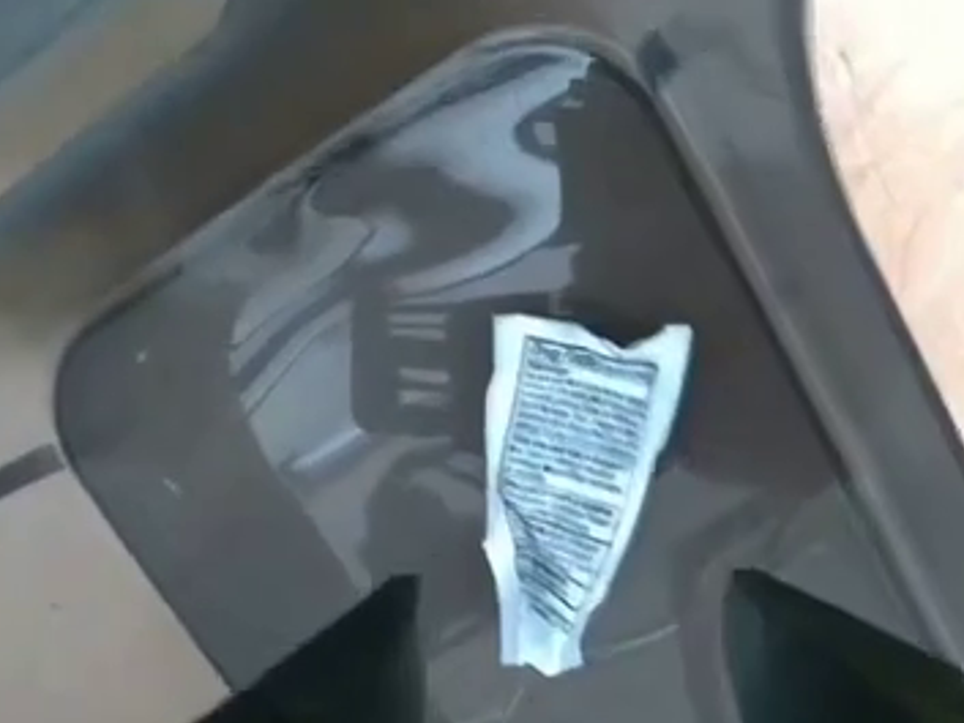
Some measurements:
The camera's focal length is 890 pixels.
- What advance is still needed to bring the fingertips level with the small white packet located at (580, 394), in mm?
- about 38 millimetres
